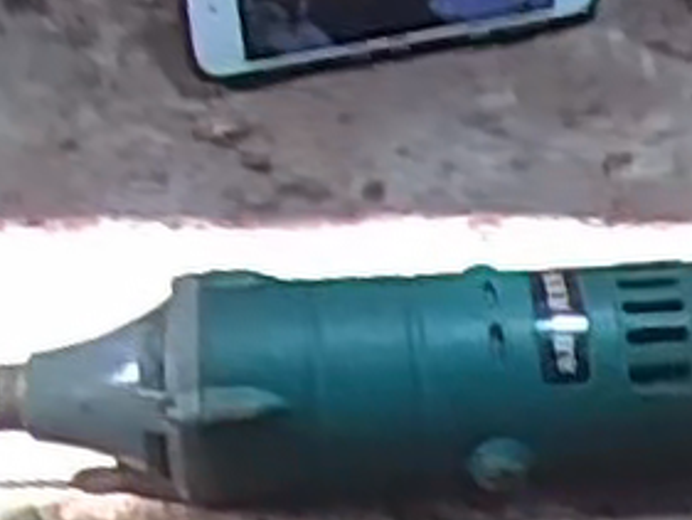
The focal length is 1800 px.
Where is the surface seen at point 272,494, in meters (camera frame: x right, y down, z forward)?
(-0.018, 0.058, 0.458)

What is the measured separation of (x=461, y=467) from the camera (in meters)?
0.460

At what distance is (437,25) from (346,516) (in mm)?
250

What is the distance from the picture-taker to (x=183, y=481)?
0.465 metres

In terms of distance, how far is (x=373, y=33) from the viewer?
0.658 m

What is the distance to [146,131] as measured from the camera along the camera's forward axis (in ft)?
2.042

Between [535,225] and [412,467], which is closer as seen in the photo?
[412,467]

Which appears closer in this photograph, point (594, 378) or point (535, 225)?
point (594, 378)

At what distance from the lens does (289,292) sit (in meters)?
0.463

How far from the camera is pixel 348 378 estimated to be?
1.458 feet

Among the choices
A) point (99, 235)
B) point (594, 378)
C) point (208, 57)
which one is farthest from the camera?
point (208, 57)

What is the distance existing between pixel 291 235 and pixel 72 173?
0.077 m

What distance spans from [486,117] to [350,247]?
79mm

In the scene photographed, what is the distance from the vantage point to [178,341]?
44.9cm

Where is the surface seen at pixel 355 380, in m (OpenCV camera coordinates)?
(0.003, 0.029, 0.445)

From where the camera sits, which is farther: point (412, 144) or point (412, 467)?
point (412, 144)

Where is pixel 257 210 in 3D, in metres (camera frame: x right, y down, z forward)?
(-0.028, -0.016, 0.582)

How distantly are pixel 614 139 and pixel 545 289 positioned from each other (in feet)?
0.570

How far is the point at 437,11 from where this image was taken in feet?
2.161

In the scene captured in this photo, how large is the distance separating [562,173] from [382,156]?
0.197 ft

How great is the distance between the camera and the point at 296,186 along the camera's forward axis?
59.2 centimetres

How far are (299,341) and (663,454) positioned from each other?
9.7 cm

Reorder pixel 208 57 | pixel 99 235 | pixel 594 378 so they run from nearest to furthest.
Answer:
pixel 594 378, pixel 99 235, pixel 208 57
